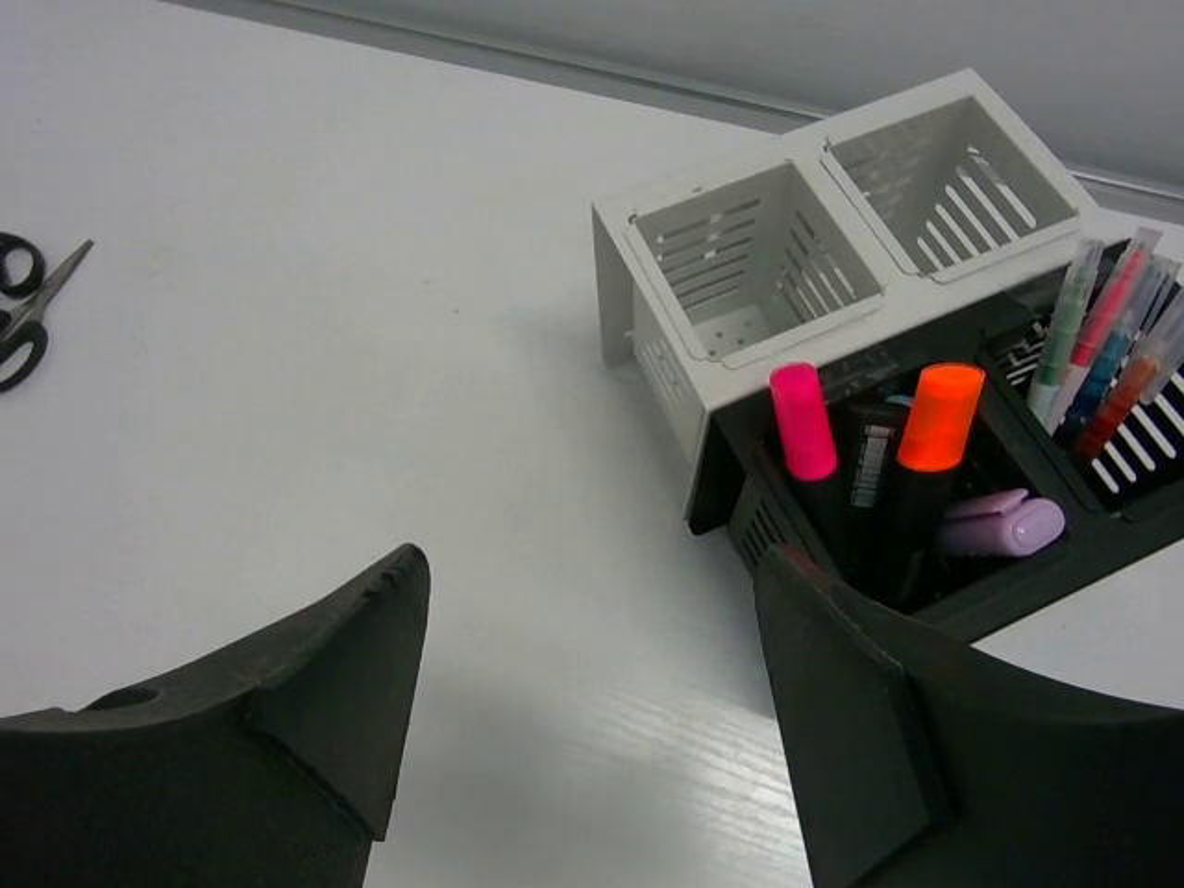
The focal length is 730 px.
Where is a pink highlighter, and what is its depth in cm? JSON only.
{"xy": [800, 402], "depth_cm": 23.3}
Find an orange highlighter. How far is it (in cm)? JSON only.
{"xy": [918, 485], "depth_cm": 24.7}
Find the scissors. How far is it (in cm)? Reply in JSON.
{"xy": [23, 328], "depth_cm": 43.8}
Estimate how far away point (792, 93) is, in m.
0.532
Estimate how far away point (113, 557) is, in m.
0.382
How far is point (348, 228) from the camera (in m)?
0.468
